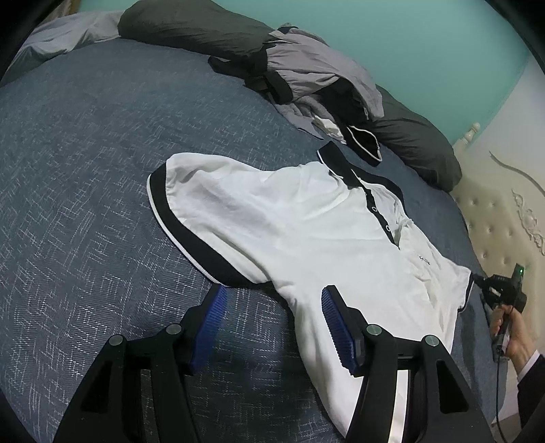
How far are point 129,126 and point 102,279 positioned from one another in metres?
0.193

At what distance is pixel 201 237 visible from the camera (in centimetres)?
15.7

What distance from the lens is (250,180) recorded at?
205mm

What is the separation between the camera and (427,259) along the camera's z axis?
344 mm

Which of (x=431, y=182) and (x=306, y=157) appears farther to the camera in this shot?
(x=431, y=182)

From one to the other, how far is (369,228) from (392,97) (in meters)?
0.931

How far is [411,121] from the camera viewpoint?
2.356ft

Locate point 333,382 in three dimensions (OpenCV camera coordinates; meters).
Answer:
(0.047, 0.115, 0.125)

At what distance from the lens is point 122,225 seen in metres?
0.134

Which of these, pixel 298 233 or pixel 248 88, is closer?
pixel 298 233

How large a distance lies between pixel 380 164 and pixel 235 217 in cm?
58.9

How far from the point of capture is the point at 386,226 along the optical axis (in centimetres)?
31.5

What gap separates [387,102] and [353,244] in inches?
33.21

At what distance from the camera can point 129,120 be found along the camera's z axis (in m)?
0.198

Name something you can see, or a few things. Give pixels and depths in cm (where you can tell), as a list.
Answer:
- white polo shirt (290,218): 21.2 cm
- blue bedspread (85,170)
- cream tufted headboard (501,211)

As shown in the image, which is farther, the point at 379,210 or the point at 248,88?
the point at 248,88

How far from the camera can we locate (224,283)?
0.496 ft

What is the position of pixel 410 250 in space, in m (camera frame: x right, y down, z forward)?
(0.250, 0.036, 0.320)
